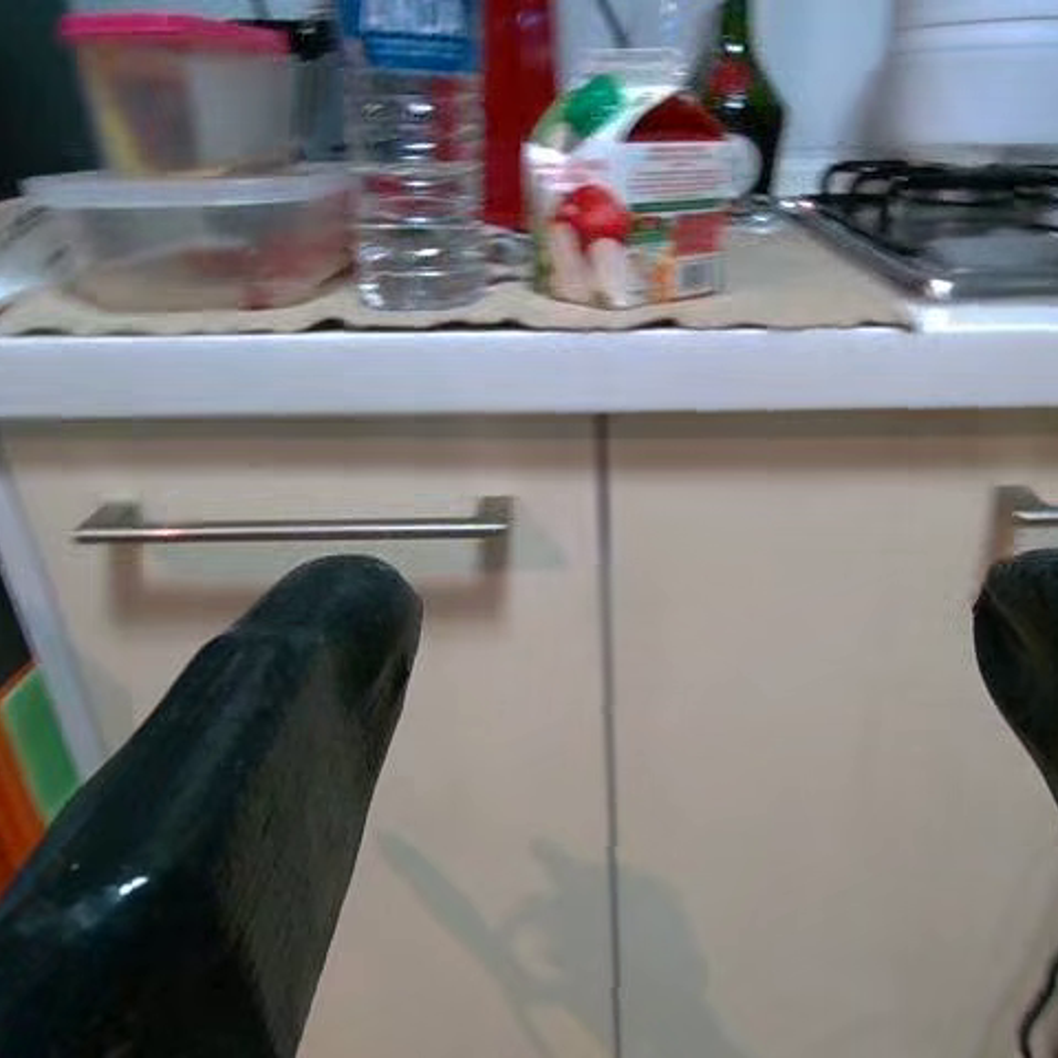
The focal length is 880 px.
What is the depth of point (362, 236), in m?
0.417
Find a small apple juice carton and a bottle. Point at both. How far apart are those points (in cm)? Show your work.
Small apple juice carton: pixel (629, 164), depth ≈ 38.5 cm
Bottle: pixel (413, 100), depth ≈ 38.2 cm
Gap across the image ≈ 9.8 cm
Depth gap = 38.5 - 38.2 = 0.3 cm
Total distance = sqrt(gap across the image^2 + depth gap^2) = sqrt(9.8^2 + 0.3^2) = 9.8 cm
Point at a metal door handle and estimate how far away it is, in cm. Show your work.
Position in the image: (120, 523)
Edge pixels: (78, 526), (510, 518)
Size in pixels = sqrt((510 - 78)^2 + (526 - 518)^2) = 432 px
True size ≈ 20.4 cm
Distance from the camera = focal length * true size / size in pixels = 880 * 20.4 / 432 = 41.6 cm
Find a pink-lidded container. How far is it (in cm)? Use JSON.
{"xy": [188, 93], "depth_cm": 39.2}
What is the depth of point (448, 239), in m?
0.410
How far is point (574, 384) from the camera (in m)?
0.391
